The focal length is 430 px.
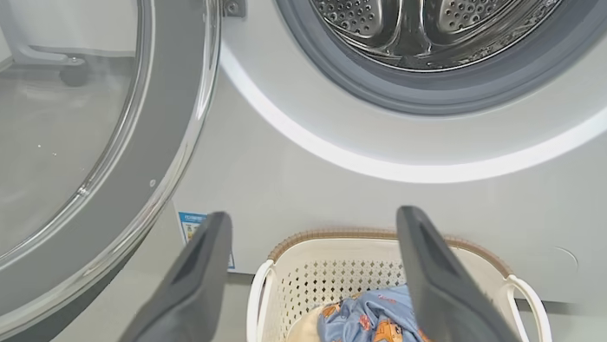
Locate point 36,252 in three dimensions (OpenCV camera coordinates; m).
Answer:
(-0.152, 0.046, 0.242)

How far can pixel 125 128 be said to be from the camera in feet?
0.950

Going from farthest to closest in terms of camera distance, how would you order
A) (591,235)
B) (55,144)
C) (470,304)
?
(591,235) → (55,144) → (470,304)

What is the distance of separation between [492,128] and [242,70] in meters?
0.268

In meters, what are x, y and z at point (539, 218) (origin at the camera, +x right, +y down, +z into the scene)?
(0.271, 0.054, 0.486)

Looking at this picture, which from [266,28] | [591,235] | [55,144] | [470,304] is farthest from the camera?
[591,235]

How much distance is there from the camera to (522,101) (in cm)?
42.8

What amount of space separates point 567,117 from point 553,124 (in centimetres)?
1.4

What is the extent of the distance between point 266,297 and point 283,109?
19.9 centimetres

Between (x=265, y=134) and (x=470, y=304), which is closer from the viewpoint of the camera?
(x=470, y=304)

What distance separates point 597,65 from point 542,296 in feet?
1.055

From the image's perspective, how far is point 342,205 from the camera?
50.5 centimetres

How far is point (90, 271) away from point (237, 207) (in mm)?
309

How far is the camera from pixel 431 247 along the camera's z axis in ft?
0.287

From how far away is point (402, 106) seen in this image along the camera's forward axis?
1.444 feet

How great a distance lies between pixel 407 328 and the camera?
471 mm

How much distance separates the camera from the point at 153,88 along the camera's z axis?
285 millimetres

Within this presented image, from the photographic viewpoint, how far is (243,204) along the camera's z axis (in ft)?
1.711

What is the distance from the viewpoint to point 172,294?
0.275ft

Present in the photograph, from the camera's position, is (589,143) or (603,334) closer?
(589,143)

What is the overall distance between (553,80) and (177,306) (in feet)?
1.444

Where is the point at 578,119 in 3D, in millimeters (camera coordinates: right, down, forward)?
(279, -52, 427)

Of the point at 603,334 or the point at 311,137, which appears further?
the point at 603,334
